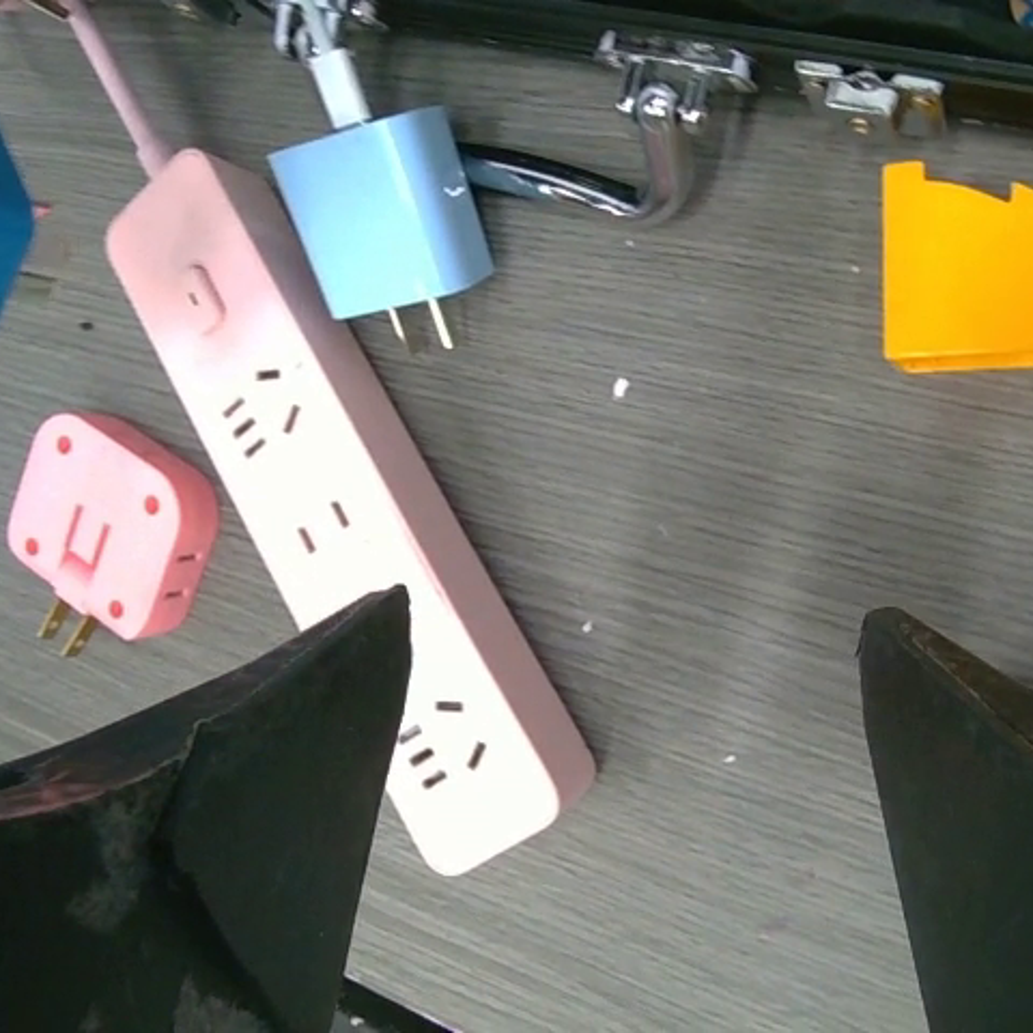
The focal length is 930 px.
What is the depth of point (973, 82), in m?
0.169
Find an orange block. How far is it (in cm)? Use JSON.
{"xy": [1016, 295], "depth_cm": 17.5}
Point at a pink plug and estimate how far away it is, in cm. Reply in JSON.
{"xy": [117, 511], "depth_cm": 27.9}
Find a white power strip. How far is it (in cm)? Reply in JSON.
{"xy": [313, 453], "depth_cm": 23.8}
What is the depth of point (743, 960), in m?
0.235
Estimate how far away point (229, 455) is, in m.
0.248
